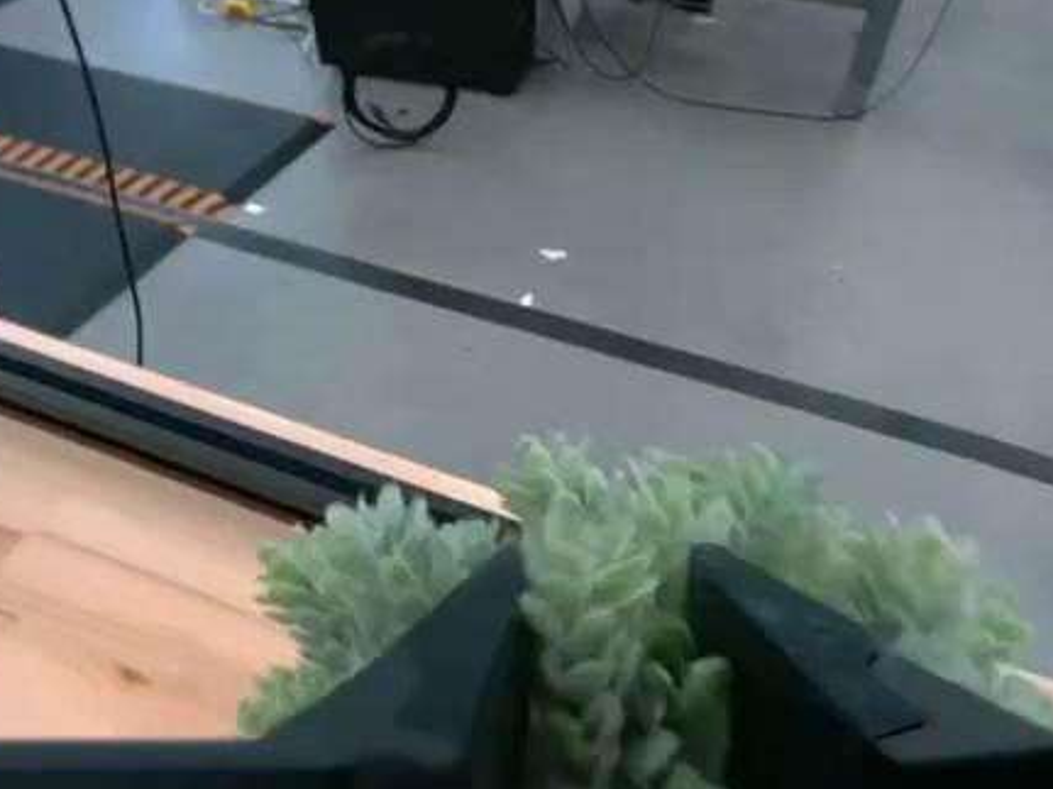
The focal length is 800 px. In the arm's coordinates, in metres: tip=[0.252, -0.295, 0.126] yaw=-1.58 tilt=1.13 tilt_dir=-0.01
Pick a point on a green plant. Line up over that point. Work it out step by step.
Green plant: at (612, 592)
Where the gripper would land: (621, 571)
Error right in the picture ~ -0.002 m
Error up in the picture ~ -0.008 m
Picture right, in the arm's axes = (cos(yaw), sin(yaw)) = (cos(-1.58), sin(-1.58)) = (-0.009, -1.000)
Picture up, in the arm's axes = (-sin(yaw), cos(yaw)) = (1.000, -0.009)
Move = error right * picture right + error up * picture up = -0.002 * (-0.009, -1.000) + (-0.008) * (1.000, -0.009) = (-0.008, 0.002) m
Goal = tip + move = (0.252, -0.295) + (-0.008, 0.002) = (0.244, -0.293) m
Length of the move = sqrt((-0.008)**2 + 0.002**2) = 0.008 m
Already lined up (within 0.02 m)? 0.008 < 0.02, so yes
